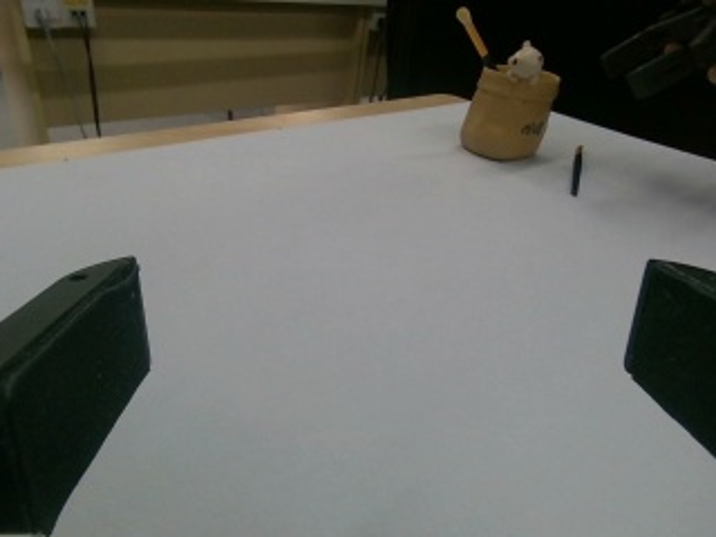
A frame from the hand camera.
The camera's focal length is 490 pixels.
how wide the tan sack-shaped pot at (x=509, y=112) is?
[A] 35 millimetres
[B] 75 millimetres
[B] 75 millimetres
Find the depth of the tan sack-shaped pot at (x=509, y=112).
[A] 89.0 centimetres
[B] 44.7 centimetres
[B] 44.7 centimetres
